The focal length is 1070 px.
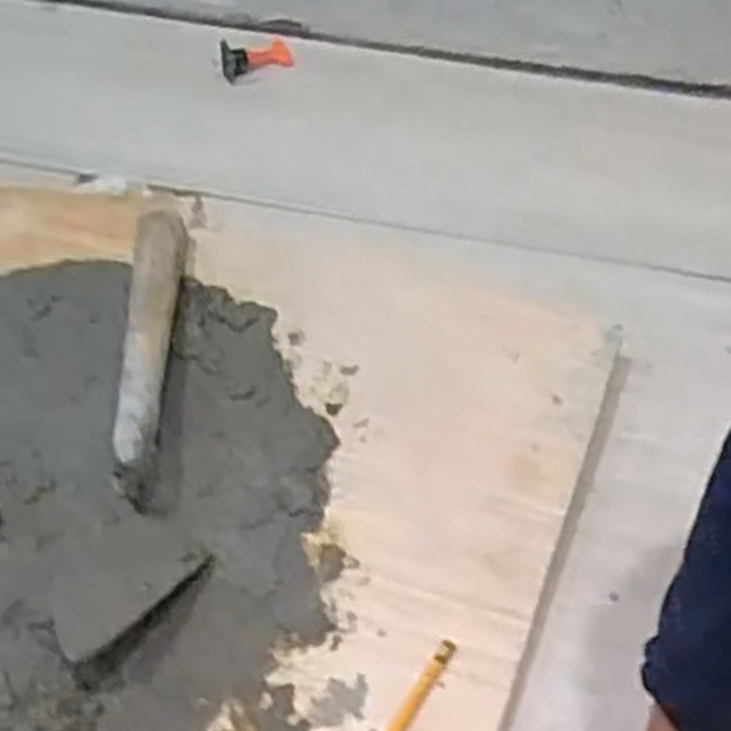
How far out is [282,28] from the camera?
39.70 inches

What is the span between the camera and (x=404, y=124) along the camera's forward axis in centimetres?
91.5

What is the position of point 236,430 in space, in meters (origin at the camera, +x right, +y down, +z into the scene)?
(-0.084, 0.045, 0.728)

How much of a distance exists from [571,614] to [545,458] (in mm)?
106

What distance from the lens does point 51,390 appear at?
773 millimetres

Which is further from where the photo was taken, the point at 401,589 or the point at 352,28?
the point at 352,28

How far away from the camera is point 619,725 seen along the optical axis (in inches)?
24.49

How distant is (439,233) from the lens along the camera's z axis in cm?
86.4

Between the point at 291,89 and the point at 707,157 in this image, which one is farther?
the point at 291,89

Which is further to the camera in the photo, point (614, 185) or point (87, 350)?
point (614, 185)

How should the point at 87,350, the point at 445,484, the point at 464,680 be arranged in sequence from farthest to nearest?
the point at 87,350 > the point at 445,484 > the point at 464,680

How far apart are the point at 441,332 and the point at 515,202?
0.169 m

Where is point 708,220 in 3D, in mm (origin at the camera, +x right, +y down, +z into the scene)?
(274, -115, 841)

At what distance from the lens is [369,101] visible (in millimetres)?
947

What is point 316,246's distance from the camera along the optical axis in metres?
0.862

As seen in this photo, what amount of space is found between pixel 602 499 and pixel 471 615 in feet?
0.424

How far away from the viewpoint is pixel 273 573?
67.3 centimetres

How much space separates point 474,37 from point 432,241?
0.699 ft

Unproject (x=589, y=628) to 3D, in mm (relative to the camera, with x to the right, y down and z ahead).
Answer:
(140, 164, 647)

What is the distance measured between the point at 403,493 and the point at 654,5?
0.462m

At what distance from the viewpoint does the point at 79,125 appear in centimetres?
97.2

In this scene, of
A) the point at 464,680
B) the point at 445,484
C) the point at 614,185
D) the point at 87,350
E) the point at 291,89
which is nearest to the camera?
the point at 464,680

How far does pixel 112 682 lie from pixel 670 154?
59.0cm
